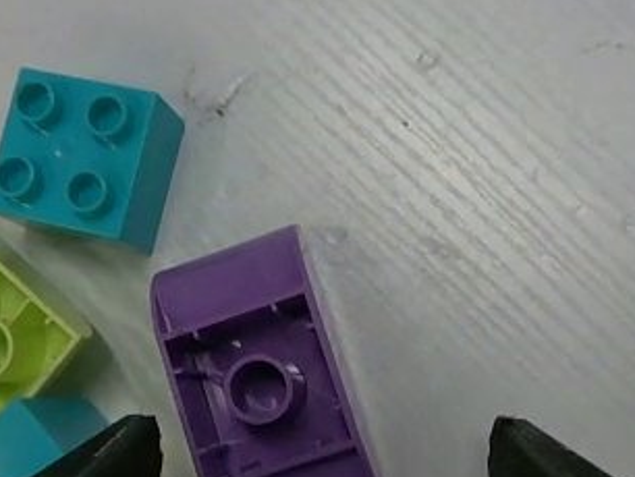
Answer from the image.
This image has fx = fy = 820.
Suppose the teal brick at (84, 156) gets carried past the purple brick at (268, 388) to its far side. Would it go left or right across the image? Right
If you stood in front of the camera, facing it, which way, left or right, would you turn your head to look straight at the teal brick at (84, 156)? Right
